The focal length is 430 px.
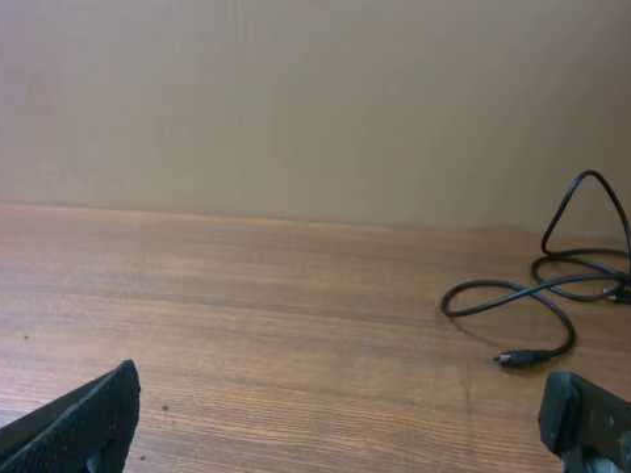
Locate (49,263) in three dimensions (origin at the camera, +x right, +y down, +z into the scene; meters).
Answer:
(-0.326, 0.033, 0.548)

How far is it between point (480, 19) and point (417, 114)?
13.3cm

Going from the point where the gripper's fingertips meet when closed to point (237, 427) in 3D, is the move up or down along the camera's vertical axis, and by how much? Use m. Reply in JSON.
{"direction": "down", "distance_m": 0.105}

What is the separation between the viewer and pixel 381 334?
15.92 inches

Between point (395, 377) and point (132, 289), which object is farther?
point (132, 289)

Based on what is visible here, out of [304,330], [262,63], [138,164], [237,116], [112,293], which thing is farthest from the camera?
[138,164]

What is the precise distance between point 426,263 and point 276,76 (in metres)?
0.315

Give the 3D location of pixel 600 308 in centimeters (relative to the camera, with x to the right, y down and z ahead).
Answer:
(30.4, 7.7, 43.1)

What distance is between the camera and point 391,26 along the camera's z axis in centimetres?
51.7

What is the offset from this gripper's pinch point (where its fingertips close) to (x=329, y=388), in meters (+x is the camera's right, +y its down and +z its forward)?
(0.005, 0.089, 0.252)

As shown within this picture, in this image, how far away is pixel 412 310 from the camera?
17.26 inches

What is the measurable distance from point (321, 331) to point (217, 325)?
0.335 feet

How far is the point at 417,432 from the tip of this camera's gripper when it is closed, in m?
0.245

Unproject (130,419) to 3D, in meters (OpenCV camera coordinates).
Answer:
(-0.040, 0.040, 0.095)

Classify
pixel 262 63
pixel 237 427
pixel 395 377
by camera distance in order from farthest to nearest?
pixel 262 63
pixel 395 377
pixel 237 427

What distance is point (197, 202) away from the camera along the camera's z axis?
67.6cm

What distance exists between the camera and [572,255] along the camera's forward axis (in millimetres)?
535

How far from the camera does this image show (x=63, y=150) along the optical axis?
0.682m

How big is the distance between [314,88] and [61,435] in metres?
0.547

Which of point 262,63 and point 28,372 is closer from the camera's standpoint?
point 28,372

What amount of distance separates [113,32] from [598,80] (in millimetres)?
629

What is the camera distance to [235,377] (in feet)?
1.184

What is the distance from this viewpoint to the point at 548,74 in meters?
0.502

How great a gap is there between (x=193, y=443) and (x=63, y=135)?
0.557 metres

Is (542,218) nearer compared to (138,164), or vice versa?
(542,218)

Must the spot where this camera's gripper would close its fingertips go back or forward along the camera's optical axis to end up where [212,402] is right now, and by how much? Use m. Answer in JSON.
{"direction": "forward", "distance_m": 0.242}

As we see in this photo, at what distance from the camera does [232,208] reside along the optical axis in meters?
0.669
